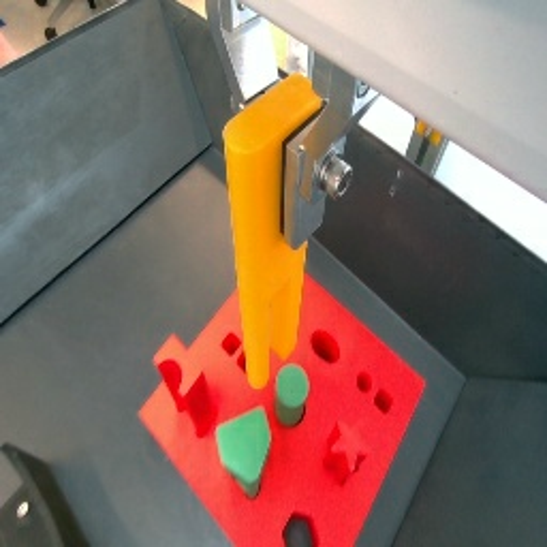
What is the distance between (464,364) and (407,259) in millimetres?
126

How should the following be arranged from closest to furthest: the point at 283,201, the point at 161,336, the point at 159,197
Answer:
1. the point at 283,201
2. the point at 161,336
3. the point at 159,197

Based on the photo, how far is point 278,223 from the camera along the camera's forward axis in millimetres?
149

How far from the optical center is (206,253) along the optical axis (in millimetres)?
511

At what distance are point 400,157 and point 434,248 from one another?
0.308 feet

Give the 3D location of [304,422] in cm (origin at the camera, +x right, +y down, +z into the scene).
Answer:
(4.0, 12.1, 36.0)

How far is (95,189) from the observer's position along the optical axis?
0.51m

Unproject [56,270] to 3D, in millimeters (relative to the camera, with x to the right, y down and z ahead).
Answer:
(-308, -3, 483)

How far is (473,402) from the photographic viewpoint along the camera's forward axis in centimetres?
40.4

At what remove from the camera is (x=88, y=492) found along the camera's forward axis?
0.37 metres

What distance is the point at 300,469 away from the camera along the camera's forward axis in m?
0.34

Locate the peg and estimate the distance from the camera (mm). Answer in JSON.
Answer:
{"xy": [266, 268], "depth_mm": 161}

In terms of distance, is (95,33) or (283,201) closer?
(283,201)

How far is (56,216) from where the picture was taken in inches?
19.00

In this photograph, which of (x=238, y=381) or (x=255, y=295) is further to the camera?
(x=238, y=381)

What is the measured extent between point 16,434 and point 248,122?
441mm

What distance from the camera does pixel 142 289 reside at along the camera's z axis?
482 mm

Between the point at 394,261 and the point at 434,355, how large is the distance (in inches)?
4.34
